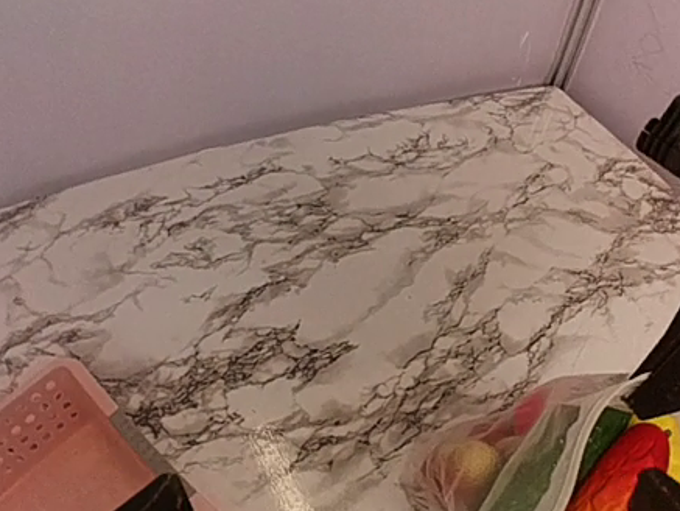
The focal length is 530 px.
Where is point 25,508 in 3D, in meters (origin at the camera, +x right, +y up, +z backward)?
(-0.255, -0.200, -0.338)

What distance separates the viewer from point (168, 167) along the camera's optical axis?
24.00 inches

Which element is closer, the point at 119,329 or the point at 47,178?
the point at 119,329

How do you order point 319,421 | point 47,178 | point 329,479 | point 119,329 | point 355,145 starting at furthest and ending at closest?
point 355,145
point 47,178
point 119,329
point 319,421
point 329,479

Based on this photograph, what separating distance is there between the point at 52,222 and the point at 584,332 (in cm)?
59.0

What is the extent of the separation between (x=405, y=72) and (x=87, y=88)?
1.404 feet

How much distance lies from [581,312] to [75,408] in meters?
0.489

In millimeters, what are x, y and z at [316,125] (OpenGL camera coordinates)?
(-34, 178, -710)

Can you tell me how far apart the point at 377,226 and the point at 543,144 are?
1.044 ft

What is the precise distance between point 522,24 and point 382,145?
32.4 cm

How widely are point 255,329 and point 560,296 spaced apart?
1.036 ft

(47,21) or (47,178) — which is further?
(47,178)

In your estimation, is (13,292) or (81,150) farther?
(81,150)

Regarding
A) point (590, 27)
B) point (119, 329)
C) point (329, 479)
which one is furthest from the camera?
point (590, 27)

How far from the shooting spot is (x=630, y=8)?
0.676 metres

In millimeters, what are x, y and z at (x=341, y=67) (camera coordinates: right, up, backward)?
(-1, 245, -659)

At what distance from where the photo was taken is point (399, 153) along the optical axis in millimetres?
660

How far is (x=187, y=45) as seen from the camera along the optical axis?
1.778 feet

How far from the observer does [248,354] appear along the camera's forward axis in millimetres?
457

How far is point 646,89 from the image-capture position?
2.314 feet

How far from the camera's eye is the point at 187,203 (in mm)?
574

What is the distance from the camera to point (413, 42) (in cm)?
67.8

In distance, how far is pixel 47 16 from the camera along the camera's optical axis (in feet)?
1.447
